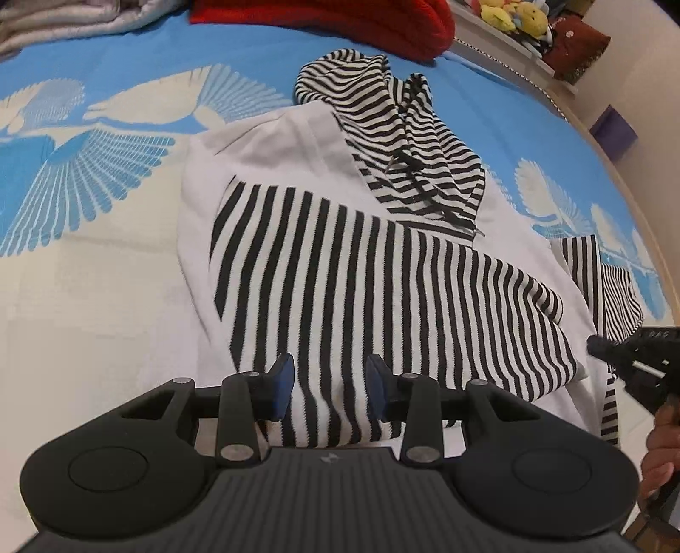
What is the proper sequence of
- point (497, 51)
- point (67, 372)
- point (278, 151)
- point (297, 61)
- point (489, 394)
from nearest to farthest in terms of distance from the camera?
1. point (489, 394)
2. point (67, 372)
3. point (278, 151)
4. point (297, 61)
5. point (497, 51)

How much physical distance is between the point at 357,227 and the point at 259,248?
0.284 ft

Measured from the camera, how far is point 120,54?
1.073 ft

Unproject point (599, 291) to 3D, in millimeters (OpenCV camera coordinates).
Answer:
(368, 9, 323)

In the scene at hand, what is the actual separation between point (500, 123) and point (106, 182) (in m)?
0.704

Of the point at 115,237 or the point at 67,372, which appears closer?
the point at 67,372

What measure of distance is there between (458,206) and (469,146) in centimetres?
18.3

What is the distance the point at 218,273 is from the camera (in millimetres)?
215

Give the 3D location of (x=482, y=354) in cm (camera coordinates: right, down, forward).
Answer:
(13.4, 6.2, 25.8)

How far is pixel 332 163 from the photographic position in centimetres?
29.5

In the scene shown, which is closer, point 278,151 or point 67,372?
point 67,372

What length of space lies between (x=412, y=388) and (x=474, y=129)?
1.818 ft

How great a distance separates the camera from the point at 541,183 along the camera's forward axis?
48.2 centimetres

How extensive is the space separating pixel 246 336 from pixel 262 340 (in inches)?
0.43

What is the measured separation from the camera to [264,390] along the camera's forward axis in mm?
97

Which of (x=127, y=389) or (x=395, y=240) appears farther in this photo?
(x=395, y=240)

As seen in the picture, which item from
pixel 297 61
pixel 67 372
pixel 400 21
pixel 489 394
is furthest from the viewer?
pixel 400 21

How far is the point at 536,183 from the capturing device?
0.473m

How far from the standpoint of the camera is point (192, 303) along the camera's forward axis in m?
0.210

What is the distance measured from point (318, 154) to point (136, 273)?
197 mm

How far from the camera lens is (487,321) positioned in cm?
27.9

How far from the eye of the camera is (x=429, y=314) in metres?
0.260

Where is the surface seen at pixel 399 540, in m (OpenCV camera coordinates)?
(0.011, 0.041, 0.038)
